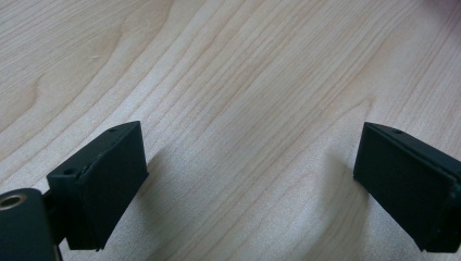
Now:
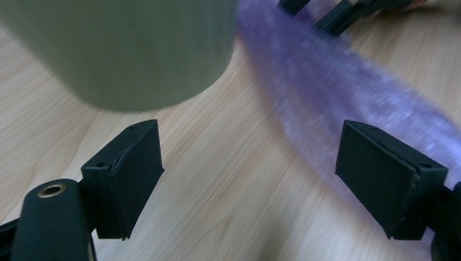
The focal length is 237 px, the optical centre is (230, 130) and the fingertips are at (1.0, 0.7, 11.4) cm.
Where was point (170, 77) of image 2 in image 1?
out of view
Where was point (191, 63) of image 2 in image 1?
out of view
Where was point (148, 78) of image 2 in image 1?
out of view
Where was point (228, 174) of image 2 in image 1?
[361, 54]
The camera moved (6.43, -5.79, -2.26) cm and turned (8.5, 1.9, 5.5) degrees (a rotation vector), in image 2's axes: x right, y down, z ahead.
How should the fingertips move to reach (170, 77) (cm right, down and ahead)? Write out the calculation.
Match in image 1: out of view, so can't triangulate
Estimated depth ≈ 16.6 cm
Right of the camera = (x − centre x) × depth / focal length = (170 − 230) × 16.6 / 237 = -4.2 cm
Down from the camera = (y − centre y) × depth / focal length = (77 − 130) × 16.6 / 237 = -3.7 cm
Offset = (right, down, depth) − fingertips = (-4.2, -3.7, 16.6) − (1.0, 0.7, 11.4) = (-5.2, -4.4, 5.2) cm
Would closing now pinch that exact spot? no
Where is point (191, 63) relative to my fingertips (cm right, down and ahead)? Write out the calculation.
Match in image 1: out of view, so can't triangulate
Estimated depth ≈ 16.8 cm
Right of the camera = (x − centre x) × depth / focal length = (191 − 230) × 16.8 / 237 = -2.8 cm
Down from the camera = (y − centre y) × depth / focal length = (63 − 130) × 16.8 / 237 = -4.7 cm
Offset = (right, down, depth) − fingertips = (-2.8, -4.7, 16.8) − (1.0, 0.7, 11.4) = (-3.8, -5.4, 5.4) cm
Would closing now pinch that exact spot? no
